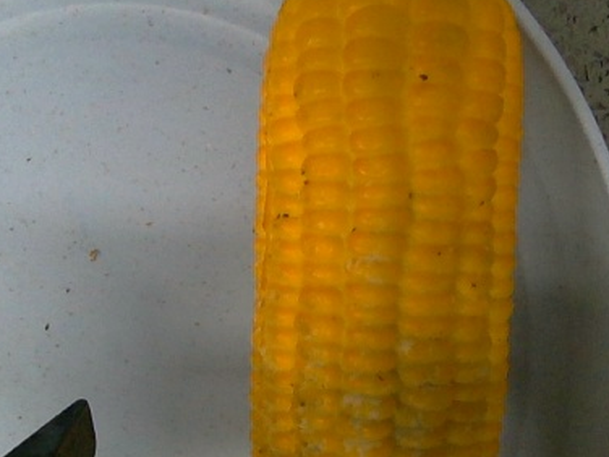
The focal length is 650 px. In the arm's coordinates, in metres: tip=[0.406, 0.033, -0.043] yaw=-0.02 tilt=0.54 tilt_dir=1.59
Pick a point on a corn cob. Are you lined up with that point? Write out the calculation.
Corn cob: at (387, 297)
Going straight down, the gripper lands at: (341, 412)
Gap right in the picture ≈ 0.007 m
Gap up in the picture ≈ 0.019 m
Picture right, in the arm's axes = (cos(yaw), sin(yaw)) = (cos(-0.02), sin(-0.02)) = (1.000, -0.020)
Picture up, in the arm's axes = (-sin(yaw), cos(yaw)) = (0.020, 1.000)
Move = gap right × picture right + gap up × picture up = 0.007 × (1.000, -0.020) + 0.019 × (0.020, 1.000) = (0.007, 0.019) m
Target = tip + move = (0.406, 0.033) + (0.007, 0.019) = (0.413, 0.052) m
Length of the move = √(0.007² + 0.019²) = 0.02025 m
Lined up (within 0.02 m)? 0.02025 ≥ 0.02, so no
